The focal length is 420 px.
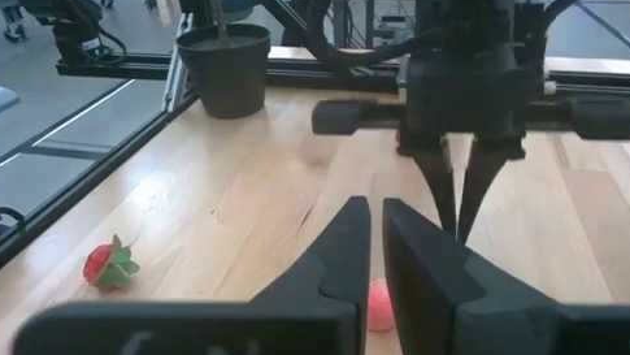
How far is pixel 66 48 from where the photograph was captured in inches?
27.92

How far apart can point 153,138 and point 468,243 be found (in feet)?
1.292

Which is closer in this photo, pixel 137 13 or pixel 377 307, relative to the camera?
pixel 377 307

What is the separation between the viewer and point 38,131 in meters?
2.408

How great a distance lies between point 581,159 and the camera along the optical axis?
435 millimetres

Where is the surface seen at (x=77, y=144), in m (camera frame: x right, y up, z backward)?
(-1.237, 0.172, -2.242)

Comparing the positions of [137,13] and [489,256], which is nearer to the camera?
[489,256]

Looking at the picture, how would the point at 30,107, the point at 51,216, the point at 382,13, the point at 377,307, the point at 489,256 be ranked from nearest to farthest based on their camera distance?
the point at 377,307
the point at 489,256
the point at 51,216
the point at 30,107
the point at 382,13

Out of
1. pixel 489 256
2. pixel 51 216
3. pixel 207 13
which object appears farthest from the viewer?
pixel 207 13

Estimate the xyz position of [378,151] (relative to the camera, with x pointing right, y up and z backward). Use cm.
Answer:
(7.3, 3.0, -47.8)

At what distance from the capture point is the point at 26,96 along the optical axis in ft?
9.343

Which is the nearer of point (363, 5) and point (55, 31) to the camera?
point (55, 31)

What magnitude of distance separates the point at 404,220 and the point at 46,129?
2.797m

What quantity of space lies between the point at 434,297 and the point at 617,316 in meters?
0.035

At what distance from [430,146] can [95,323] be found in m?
0.229

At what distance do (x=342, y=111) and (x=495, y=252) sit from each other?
18.3 cm

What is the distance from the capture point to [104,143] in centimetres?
223.3

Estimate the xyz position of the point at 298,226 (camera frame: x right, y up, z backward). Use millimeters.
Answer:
(-14, -43, -379)

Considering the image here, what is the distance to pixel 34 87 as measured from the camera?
9.763ft

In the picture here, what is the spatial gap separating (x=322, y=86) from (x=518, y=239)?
0.374m

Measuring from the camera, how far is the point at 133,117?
8.128 ft

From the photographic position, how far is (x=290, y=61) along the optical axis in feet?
2.183

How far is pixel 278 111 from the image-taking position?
577mm
